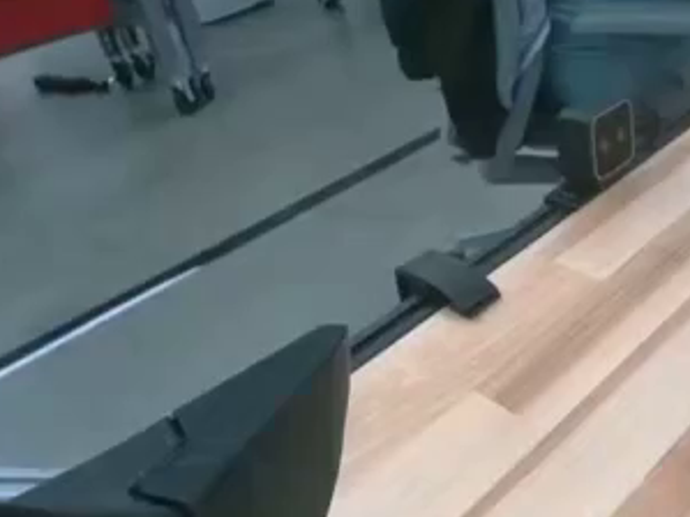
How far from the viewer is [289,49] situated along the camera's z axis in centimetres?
308.4

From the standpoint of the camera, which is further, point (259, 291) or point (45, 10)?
point (45, 10)

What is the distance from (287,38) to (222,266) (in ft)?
5.516

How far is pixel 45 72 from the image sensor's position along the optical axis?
3.231 meters

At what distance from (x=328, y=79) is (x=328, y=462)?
8.839ft

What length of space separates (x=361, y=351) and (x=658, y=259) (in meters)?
0.170

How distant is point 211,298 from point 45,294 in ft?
1.341

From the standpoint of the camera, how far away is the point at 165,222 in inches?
80.06

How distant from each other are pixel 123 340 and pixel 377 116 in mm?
1086

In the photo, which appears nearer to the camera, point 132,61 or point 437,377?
point 437,377

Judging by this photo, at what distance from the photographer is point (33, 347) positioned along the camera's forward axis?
5.533 ft

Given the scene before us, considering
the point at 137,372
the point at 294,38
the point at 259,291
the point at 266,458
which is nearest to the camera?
the point at 266,458

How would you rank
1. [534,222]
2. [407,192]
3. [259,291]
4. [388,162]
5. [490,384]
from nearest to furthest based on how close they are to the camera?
1. [490,384]
2. [534,222]
3. [259,291]
4. [407,192]
5. [388,162]

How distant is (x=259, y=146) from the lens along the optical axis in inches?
91.55

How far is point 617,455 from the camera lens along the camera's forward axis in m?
0.296

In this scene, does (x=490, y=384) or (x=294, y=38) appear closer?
(x=490, y=384)

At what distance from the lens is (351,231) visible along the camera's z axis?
1.846m

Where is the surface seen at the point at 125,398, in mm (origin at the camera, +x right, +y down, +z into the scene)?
(-405, 262, 1506)

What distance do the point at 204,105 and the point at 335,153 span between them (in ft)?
2.417

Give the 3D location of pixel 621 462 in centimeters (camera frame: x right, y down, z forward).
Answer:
(11.2, 8.3, 29.2)

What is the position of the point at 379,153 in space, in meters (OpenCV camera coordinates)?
(0.104, -0.299, 2.137)

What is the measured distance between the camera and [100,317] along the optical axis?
1.737 meters

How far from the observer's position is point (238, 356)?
153.7 cm
